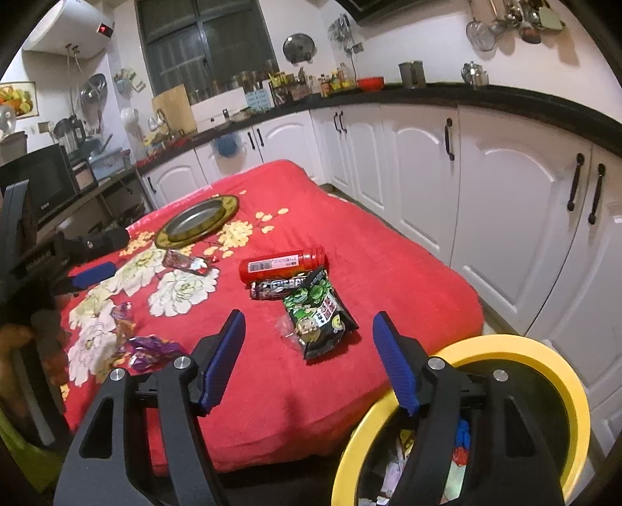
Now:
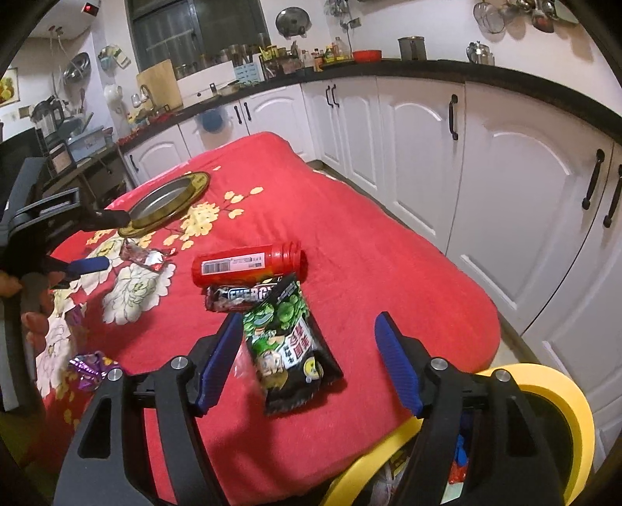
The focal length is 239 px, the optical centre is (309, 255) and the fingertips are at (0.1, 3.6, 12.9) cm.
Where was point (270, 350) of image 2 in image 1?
[307, 316]
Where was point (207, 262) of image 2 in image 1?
[252, 262]
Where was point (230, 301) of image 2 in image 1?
[273, 290]
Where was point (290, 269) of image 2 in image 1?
[317, 266]
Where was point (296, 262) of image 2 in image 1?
[322, 261]
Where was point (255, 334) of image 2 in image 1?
[295, 307]
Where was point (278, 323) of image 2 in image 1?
[311, 300]
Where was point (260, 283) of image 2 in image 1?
[295, 276]
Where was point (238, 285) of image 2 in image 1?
[278, 278]
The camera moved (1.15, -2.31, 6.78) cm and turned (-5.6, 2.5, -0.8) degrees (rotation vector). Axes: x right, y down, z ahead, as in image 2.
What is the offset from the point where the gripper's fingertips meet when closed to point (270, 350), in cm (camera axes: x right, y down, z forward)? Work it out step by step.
Match in image 1: (307, 316)
Lens distortion: too large to triangulate
Depth by eye ≈ 12.8 cm
Right of the camera ≈ -2.2 cm
Down from the camera ≈ 5.4 cm
Offset = (right, down, depth) - fingertips = (-2.2, 5.4, 12.8) - (0.1, 3.6, 12.9) = (-2.3, 1.8, -0.1) cm
Is that point where the fingertips would close? maybe
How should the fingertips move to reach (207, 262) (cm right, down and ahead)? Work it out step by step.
Match in image 1: (252, 262)
Lens distortion: too large to triangulate
Depth by eye ≈ 18.6 cm
Right of the camera ≈ -8.5 cm
Down from the camera ≈ 0.6 cm
Offset = (right, down, depth) - fingertips = (-8.5, 0.6, 18.6) - (0.1, 3.6, 12.9) = (-8.6, -3.0, 5.7) cm
Is that point where the fingertips would close? no
